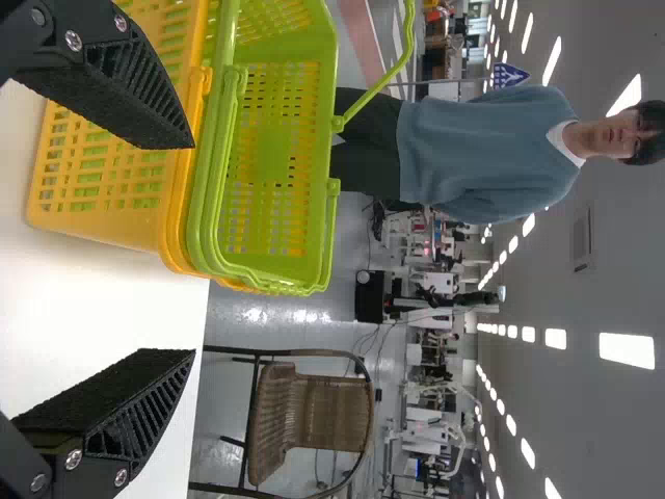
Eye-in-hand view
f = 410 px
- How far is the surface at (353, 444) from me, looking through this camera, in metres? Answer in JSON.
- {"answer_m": 1.784}
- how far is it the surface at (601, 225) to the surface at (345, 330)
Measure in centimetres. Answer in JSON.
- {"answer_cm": 321.1}
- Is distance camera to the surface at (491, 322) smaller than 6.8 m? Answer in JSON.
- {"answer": false}
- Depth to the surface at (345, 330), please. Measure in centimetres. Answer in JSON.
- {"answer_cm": 422.6}
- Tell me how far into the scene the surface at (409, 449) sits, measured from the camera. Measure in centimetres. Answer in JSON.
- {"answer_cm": 770.4}
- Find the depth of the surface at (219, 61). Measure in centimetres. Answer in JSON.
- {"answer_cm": 28.6}
